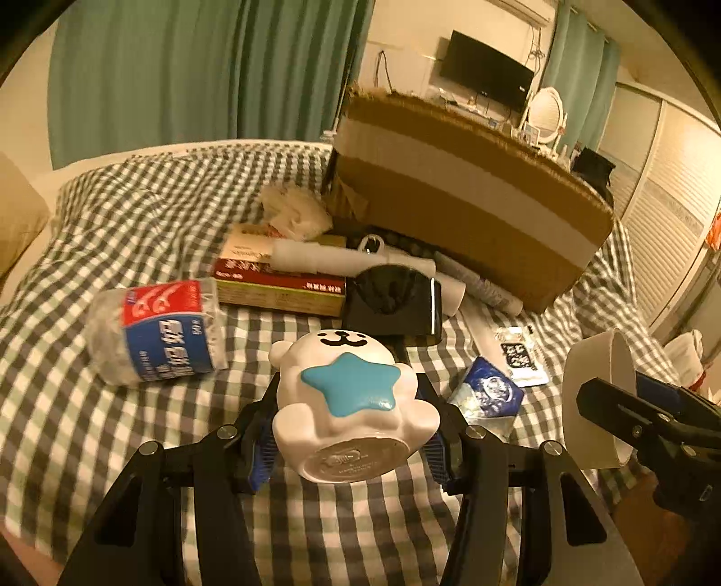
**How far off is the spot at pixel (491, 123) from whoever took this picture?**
1345 mm

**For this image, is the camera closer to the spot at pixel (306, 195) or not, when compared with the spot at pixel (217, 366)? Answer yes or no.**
no

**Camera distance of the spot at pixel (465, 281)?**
246 mm

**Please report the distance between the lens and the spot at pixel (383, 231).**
232 mm

